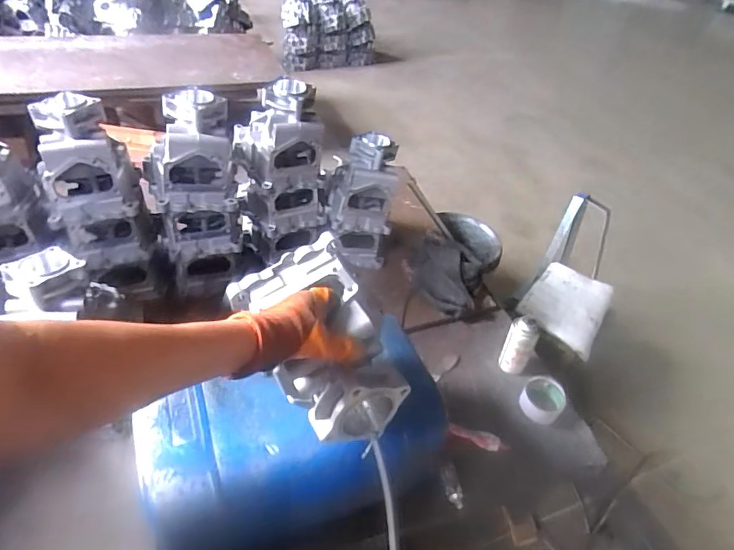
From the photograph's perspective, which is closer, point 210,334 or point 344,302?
point 210,334

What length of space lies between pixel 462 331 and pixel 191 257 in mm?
660

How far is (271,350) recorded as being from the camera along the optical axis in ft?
1.536

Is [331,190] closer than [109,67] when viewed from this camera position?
Yes

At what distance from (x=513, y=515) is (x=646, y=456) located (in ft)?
1.626

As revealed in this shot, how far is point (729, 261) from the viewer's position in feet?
6.961

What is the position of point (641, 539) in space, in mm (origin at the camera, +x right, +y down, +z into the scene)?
(717, 691, 1280)

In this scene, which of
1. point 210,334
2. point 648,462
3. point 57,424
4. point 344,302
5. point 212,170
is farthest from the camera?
point 648,462

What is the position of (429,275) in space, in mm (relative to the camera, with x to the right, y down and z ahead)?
(159, 2, 1248)

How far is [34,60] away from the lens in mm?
2157

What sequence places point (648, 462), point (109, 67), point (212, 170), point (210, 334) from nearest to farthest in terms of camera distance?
1. point (210, 334)
2. point (212, 170)
3. point (648, 462)
4. point (109, 67)

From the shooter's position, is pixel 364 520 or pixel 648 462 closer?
pixel 364 520

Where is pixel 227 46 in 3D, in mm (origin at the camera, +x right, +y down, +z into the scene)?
(-738, -1210, 2592)

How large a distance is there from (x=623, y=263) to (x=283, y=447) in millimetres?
2001

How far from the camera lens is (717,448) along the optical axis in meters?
1.481

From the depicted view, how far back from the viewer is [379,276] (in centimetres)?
128.8

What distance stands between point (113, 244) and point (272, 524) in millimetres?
650

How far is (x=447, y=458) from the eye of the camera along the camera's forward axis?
974 millimetres

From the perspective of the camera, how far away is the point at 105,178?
37.59 inches

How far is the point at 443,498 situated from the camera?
2.812 feet

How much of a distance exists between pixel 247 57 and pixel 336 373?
2.462m

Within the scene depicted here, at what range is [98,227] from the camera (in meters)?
1.026

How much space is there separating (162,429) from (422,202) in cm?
111.3
